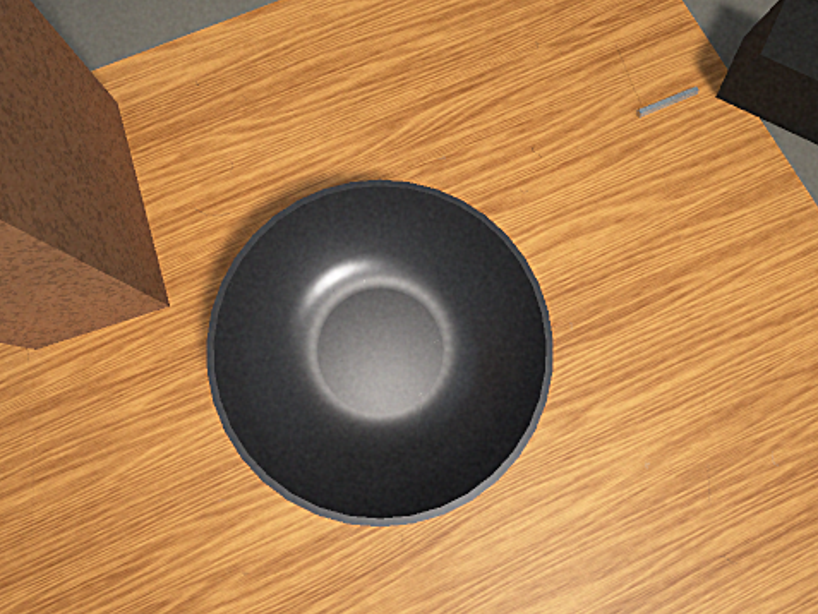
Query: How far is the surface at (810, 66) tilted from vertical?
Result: 89°
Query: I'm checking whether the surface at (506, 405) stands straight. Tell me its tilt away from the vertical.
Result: 38°
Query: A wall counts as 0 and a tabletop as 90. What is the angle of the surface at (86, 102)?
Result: 0°
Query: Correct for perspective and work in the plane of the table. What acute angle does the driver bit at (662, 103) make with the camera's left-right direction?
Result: 24°
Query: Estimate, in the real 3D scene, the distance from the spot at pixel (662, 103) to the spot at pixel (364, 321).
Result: 19.4 cm
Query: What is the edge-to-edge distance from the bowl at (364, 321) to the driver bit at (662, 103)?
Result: 11.6 cm
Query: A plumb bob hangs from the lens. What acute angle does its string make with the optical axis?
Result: 11°
